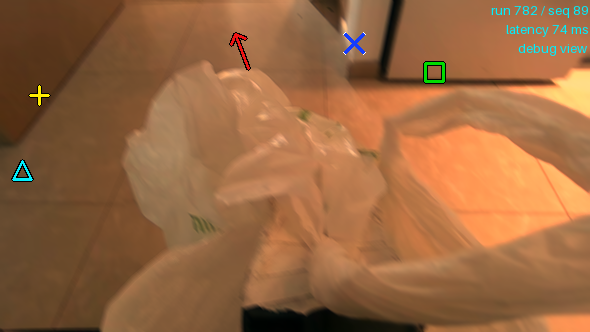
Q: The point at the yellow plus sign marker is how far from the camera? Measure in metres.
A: 1.115
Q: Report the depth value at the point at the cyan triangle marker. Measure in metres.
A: 0.961
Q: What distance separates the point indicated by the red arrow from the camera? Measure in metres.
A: 1.443
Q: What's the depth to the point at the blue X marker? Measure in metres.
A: 1.125
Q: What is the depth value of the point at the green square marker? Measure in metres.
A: 1.159
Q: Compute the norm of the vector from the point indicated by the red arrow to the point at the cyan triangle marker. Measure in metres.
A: 0.952
